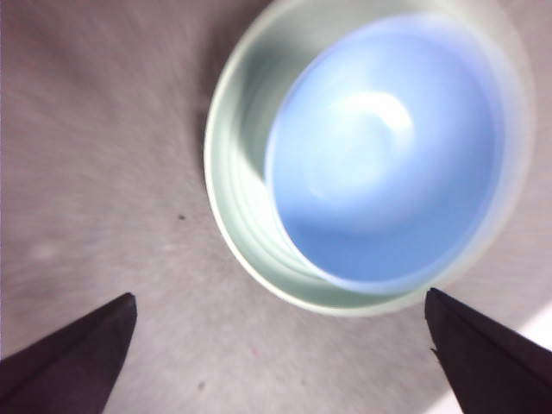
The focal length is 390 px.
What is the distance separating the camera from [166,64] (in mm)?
212

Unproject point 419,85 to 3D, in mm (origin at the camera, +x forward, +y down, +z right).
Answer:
(233, -72, 81)

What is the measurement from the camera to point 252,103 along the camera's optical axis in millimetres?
215

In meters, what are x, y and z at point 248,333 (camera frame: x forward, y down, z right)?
(0.270, 0.087, -0.023)

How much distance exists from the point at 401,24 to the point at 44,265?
0.240m

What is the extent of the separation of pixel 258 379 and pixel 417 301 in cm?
13.0

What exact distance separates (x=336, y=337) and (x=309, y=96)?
0.566 feet

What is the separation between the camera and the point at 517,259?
0.303m

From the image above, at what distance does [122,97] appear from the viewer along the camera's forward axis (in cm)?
21.3

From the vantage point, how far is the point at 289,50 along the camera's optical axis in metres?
0.217

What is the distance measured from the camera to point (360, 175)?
0.250m

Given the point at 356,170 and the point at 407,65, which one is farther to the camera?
the point at 356,170

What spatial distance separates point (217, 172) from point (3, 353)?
0.573 ft

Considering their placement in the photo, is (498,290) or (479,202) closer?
(479,202)

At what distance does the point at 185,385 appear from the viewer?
27.0cm

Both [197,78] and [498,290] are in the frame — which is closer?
[197,78]

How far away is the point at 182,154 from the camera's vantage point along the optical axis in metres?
0.227

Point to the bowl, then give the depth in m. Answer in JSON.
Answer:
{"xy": [388, 155], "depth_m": 0.250}
